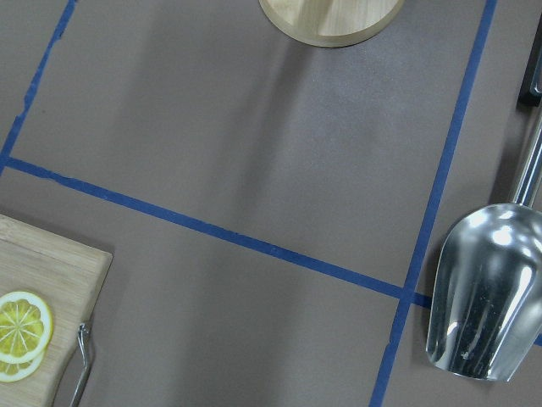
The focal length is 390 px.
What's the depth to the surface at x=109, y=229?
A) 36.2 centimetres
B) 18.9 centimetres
A)
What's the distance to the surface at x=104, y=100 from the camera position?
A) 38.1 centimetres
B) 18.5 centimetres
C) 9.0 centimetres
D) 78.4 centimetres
A)
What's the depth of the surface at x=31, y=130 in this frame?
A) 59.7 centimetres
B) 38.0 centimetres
B)
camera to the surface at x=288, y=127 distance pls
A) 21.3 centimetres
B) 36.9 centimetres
B)
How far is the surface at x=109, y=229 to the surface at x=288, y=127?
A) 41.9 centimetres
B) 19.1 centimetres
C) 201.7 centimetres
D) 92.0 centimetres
B)
